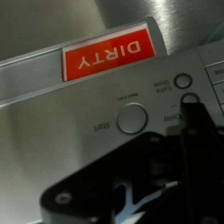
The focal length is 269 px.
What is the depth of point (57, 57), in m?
0.236
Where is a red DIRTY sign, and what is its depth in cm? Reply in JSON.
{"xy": [109, 51], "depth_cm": 22.9}
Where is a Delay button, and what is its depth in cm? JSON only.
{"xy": [190, 98], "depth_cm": 18.3}
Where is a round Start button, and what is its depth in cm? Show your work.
Location: (132, 118)
Endpoints: (116, 118), (147, 118)
Size in the image = 147 - 116 = 31 px
Actual size ≈ 2.2 cm
Depth = focal length * actual size / size in the image = 269 * 2.2 / 31 = 19.1 cm
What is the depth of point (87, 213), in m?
0.086
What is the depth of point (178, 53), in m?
0.203
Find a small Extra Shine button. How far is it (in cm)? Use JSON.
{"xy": [183, 80], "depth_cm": 19.0}
